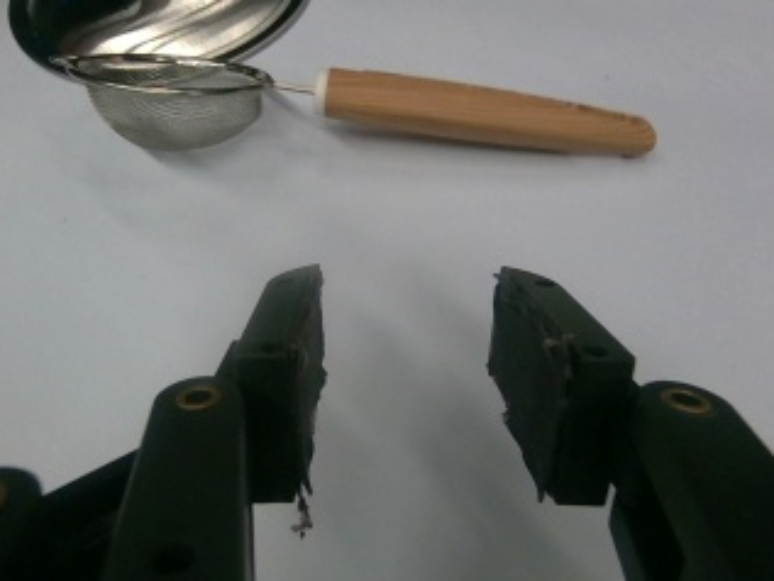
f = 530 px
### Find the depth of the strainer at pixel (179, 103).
0.169 metres

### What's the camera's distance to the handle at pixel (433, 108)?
0.184 metres

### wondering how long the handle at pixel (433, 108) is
0.122 metres

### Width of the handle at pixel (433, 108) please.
0.018 metres

